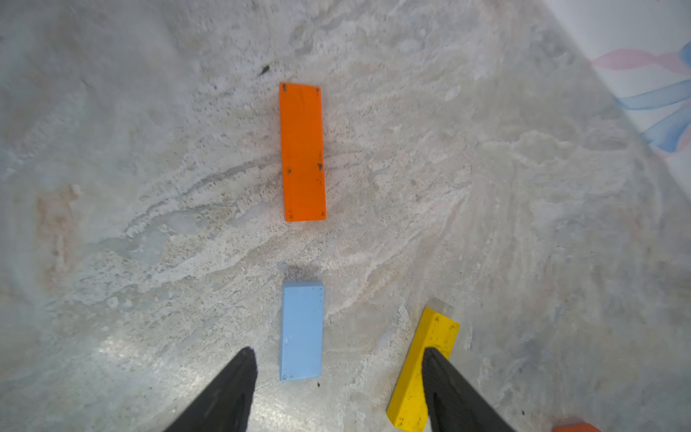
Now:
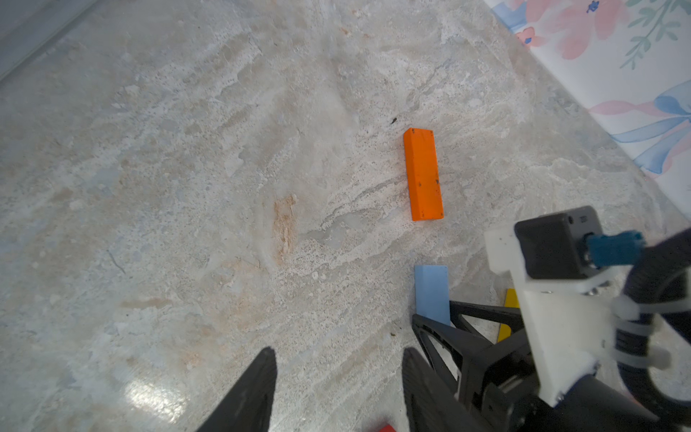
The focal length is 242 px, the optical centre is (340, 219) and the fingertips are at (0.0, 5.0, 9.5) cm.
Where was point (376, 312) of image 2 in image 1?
[216, 347]
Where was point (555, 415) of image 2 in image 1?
out of view
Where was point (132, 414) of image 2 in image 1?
out of view
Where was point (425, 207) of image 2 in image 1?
[295, 204]
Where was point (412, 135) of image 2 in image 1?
[283, 95]
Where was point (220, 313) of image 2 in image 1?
out of view
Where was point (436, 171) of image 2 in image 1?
[320, 151]
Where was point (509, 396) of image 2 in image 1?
out of view
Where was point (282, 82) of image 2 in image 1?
[54, 1]
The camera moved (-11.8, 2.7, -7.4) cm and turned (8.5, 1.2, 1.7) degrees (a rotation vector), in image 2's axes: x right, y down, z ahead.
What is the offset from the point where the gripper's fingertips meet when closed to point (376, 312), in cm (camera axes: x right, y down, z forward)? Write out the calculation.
Match in image 1: (216, 347)
Lens distortion: small
Without the rotation = (216, 347) rotated by (-8.5, -1.2, -1.7) degrees = (202, 403)
Shift in x = 202 - 376 = -174 px
Pixels from centre = 202 - 340 = -138 px
Depth = (focal length * move right - pixels from centre * move ahead) / shift = (242 * (-11.8) - (-138) * (-7.4)) / (-174) = (-2855.6 - 1021.2) / (-174) = -3876.8 / (-174) = 22.3 cm
Right of the camera ≈ 3.3 cm
Down from the camera ≈ 8.0 cm
Offset = (right, down, depth) - fingertips = (3.3, 8.0, 22.3) - (0.0, 5.0, 9.5) = (3.3, 3.0, 12.8) cm
Between the fingers? no
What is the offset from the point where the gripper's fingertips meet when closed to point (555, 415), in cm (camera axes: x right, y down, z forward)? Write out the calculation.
Match in image 1: out of view, so can't triangulate
Estimated depth ≈ 12.7 cm
Right of the camera ≈ 11.3 cm
Down from the camera ≈ 9.6 cm
Offset = (right, down, depth) - fingertips = (11.3, 9.6, 12.7) - (0.0, 5.0, 9.5) = (11.3, 4.6, 3.2) cm
Between the fingers? no
